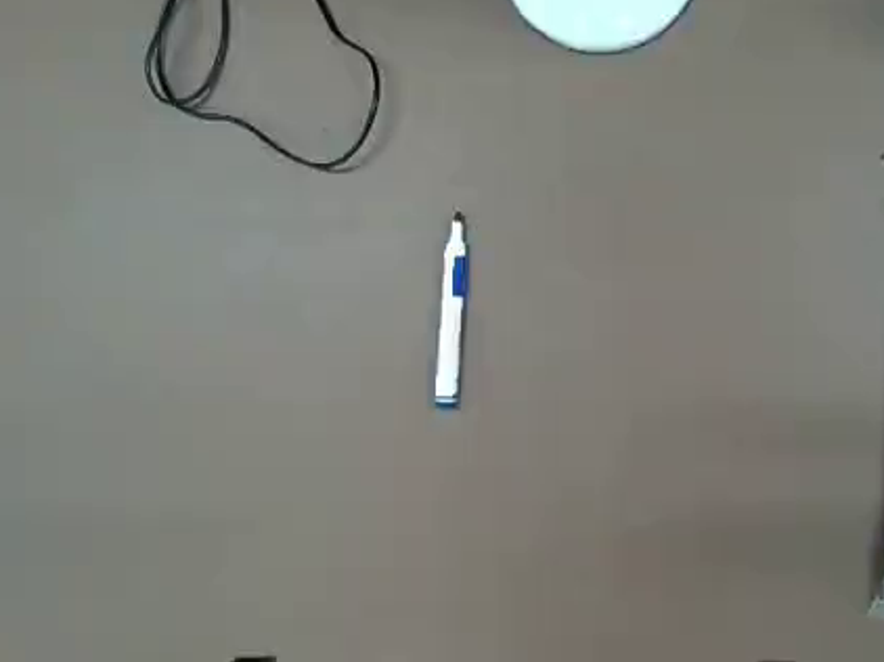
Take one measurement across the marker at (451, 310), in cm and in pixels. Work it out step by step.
True span ≈ 13.6 cm
Endpoints: (445, 407), (458, 213)
Span in pixels = √((458 - 445)² + (407 - 213)²) = 194 px
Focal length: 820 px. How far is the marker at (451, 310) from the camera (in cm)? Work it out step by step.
Depth = focal length · true span / span in pixels = 820 · 13.6 / 194 = 57.5 cm
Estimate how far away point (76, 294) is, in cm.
57.8
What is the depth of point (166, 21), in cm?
55.7
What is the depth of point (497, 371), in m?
0.58
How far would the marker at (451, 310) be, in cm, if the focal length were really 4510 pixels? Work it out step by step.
Depth = focal length · true span / span in pixels = 4510 · 13.6 / 194 = 316.2 cm
